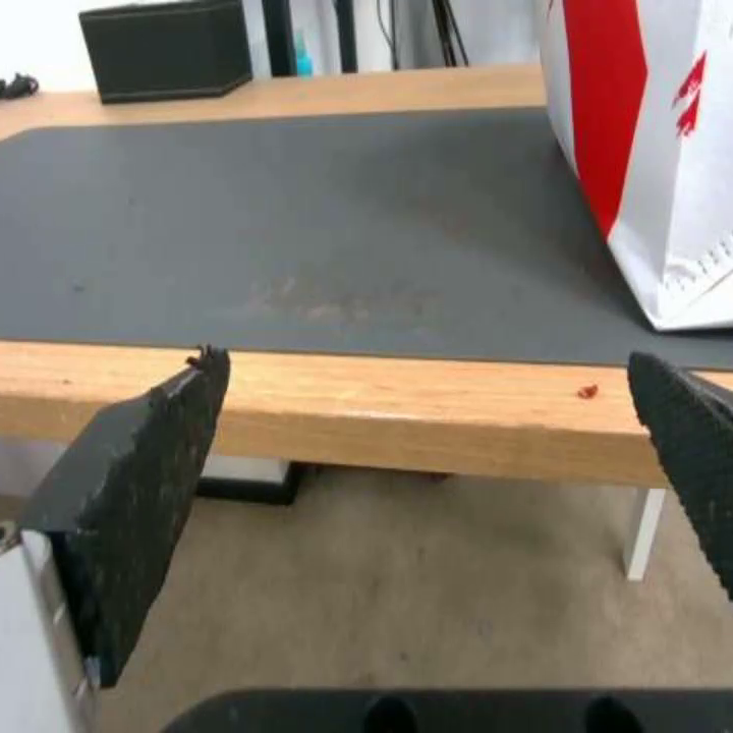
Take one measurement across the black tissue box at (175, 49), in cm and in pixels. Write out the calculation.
True size ≈ 22.6 cm
Edges: (90, 57), (247, 44)
Size in pixels = √((247 - 90)² + (57 - 44)²) = 158 px
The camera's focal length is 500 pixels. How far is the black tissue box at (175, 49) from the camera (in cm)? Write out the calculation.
Depth = focal length · true size / size in pixels = 500 · 22.6 / 158 = 71.5 cm
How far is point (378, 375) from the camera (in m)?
0.249
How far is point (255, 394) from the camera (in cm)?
24.5
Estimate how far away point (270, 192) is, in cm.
41.1
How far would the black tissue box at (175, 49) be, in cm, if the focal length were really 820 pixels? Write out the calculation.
Depth = focal length · true size / size in pixels = 820 · 22.6 / 158 = 117.3 cm
